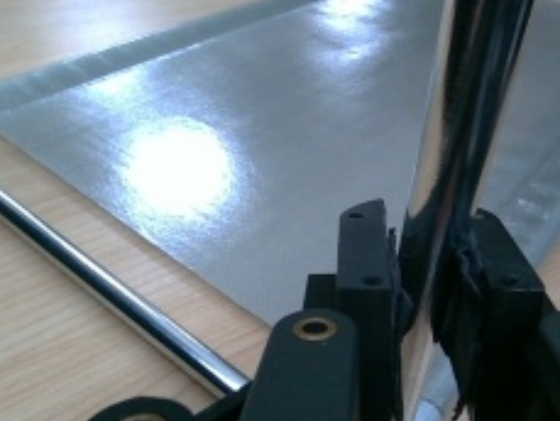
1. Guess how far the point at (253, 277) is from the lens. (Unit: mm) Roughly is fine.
199
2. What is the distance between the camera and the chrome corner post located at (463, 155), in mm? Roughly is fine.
79
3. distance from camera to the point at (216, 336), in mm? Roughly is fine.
179
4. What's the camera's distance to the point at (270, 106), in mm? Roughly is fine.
299
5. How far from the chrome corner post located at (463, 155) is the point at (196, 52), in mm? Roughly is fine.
296
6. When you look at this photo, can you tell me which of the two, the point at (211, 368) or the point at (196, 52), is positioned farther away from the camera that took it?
point at (196, 52)
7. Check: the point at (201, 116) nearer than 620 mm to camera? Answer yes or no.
yes
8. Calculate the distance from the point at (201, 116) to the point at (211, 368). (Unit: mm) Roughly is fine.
158
